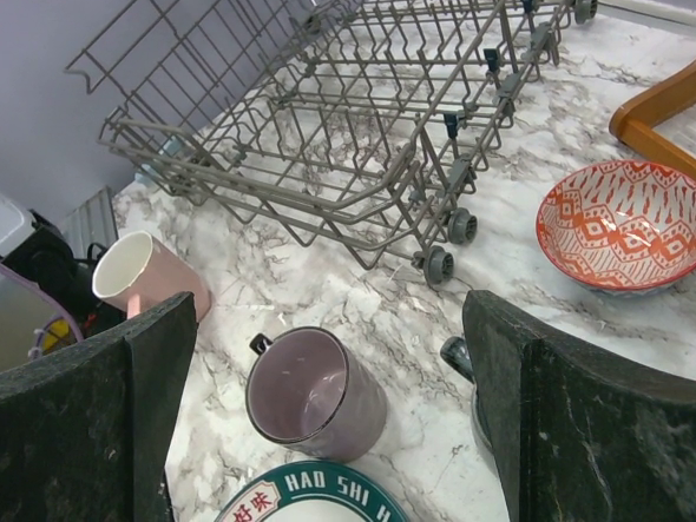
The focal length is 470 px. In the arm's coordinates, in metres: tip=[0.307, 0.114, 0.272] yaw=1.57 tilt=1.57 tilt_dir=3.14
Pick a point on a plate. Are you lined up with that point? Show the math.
Plate: pixel (306, 491)
Where the gripper would land if lowered vertically: (483, 475)
Gap right in the image ≈ -0.136 m
Gap up in the image ≈ -0.001 m
Image right, in the arm's axes = (cos(yaw), sin(yaw)) = (cos(1.57), sin(1.57)) = (0.001, 1.000)
Image up, in the arm's axes = (-sin(yaw), cos(yaw)) = (-1.000, 0.001)
Move = gap right × image right + gap up × image up = -0.136 × (0.001, 1.000) + (-0.001) × (-1.000, 0.001) = (0.001, -0.136) m
Target = tip + move = (0.307, 0.114) + (0.001, -0.136) = (0.308, -0.022) m
Distance to move = √(0.001² + (-0.136)²) = 0.136 m
Lined up (within 0.02 m)? 0.136 ≥ 0.02, so no
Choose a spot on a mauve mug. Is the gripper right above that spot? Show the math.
Mauve mug: pixel (316, 403)
Where the gripper would land if lowered vertically: (483, 475)
Gap right in the image ≈ -0.134 m
Gap up in the image ≈ 0.073 m
Image right, in the arm's axes = (cos(yaw), sin(yaw)) = (cos(1.57), sin(1.57)) = (0.001, 1.000)
Image up, in the arm's axes = (-sin(yaw), cos(yaw)) = (-1.000, 0.001)
Move = gap right × image right + gap up × image up = -0.134 × (0.001, 1.000) + 0.073 × (-1.000, 0.001) = (-0.073, -0.134) m
Target = tip + move = (0.307, 0.114) + (-0.073, -0.134) = (0.234, -0.020) m
Distance to move = √((-0.073)² + (-0.134)²) = 0.153 m
Lined up (within 0.02 m)? 0.153 ≥ 0.02, so no
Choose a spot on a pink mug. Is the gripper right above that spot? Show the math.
Pink mug: pixel (132, 291)
Where the gripper would land if lowered vertically: (483, 475)
Gap right in the image ≈ -0.295 m
Gap up in the image ≈ 0.179 m
Image right, in the arm's axes = (cos(yaw), sin(yaw)) = (cos(1.57), sin(1.57)) = (0.001, 1.000)
Image up, in the arm's axes = (-sin(yaw), cos(yaw)) = (-1.000, 0.001)
Move = gap right × image right + gap up × image up = -0.295 × (0.001, 1.000) + 0.179 × (-1.000, 0.001) = (-0.179, -0.295) m
Target = tip + move = (0.307, 0.114) + (-0.179, -0.295) = (0.128, -0.181) m
Distance to move = √((-0.179)² + (-0.295)²) = 0.345 m
Lined up (within 0.02 m)? 0.345 ≥ 0.02, so no
